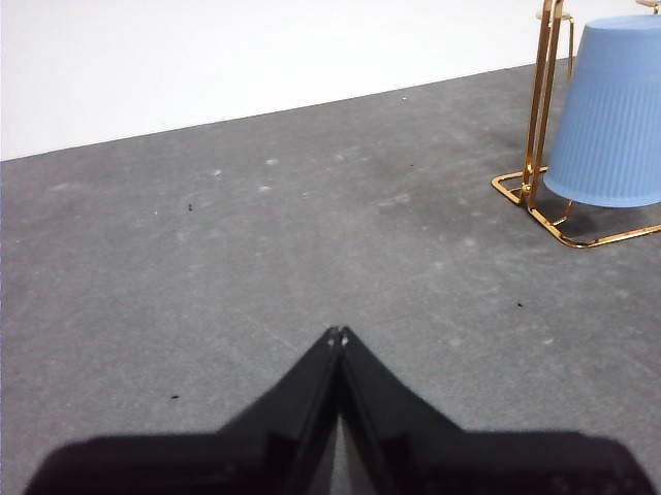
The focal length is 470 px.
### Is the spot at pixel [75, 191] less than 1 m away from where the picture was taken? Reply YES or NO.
YES

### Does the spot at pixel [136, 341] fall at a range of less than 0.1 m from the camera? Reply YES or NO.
NO

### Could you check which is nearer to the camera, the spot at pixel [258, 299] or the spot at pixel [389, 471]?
spot at pixel [389, 471]

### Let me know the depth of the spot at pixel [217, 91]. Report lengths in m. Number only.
0.695

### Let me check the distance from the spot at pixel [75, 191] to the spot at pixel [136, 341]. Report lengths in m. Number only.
0.312

